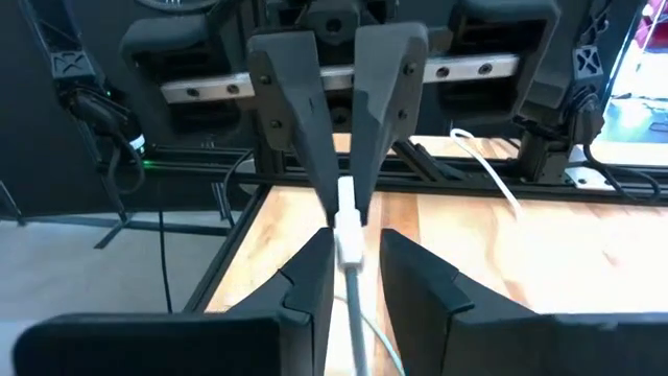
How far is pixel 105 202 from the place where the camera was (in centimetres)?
179.9

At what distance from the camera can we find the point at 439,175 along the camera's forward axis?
0.443m

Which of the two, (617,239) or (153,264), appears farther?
(153,264)

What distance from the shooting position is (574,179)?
0.429 meters

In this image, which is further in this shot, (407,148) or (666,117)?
(666,117)

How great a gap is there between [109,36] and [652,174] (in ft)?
4.914

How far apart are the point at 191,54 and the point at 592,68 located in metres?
0.399

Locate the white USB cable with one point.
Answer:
(350, 226)

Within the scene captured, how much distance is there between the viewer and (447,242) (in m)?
0.374

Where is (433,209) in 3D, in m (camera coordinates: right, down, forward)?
(0.127, 0.030, 0.425)

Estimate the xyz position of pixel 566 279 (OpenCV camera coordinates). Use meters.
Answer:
(0.225, 0.091, 0.323)

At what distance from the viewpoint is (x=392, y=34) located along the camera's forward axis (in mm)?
137

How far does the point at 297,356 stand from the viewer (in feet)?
0.156

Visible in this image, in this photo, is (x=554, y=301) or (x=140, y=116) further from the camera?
(x=140, y=116)

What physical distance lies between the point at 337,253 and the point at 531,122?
0.408m

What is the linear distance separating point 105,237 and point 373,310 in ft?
5.984

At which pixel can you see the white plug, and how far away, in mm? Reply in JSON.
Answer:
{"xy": [347, 198], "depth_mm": 116}

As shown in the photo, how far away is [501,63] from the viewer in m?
0.161

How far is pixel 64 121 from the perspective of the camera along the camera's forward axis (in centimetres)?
154.6
